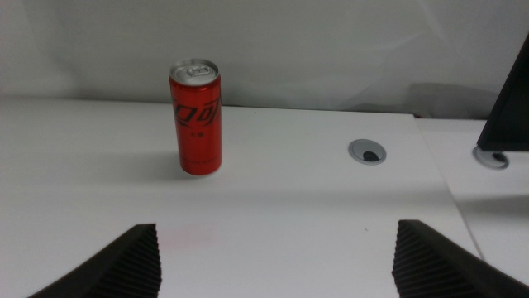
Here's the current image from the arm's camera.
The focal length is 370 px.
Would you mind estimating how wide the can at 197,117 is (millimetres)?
around 54 millimetres
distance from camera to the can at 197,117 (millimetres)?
around 427 millimetres
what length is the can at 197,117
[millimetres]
around 151 millimetres
